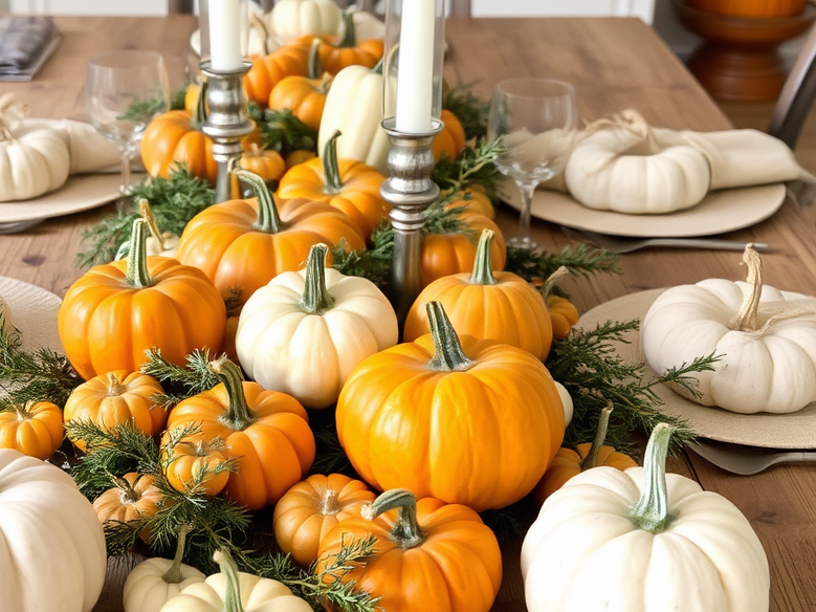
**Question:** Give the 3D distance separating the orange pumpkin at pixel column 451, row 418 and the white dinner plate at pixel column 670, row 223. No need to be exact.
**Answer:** Just about 0.6 m.

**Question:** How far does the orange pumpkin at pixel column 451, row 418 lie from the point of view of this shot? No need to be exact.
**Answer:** I'd estimate 1.4 m.

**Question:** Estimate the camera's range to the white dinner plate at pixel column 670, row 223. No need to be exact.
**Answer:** It's about 1.9 m away.

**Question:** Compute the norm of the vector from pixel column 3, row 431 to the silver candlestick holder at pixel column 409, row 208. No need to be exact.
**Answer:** roughly 0.3 m

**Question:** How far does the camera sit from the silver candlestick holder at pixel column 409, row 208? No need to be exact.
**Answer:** 1.5 m from the camera.

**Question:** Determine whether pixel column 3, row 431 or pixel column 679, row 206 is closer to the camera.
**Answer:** Pixel column 3, row 431 is closer to the camera.

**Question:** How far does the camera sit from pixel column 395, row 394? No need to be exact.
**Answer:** Roughly 1.4 m.

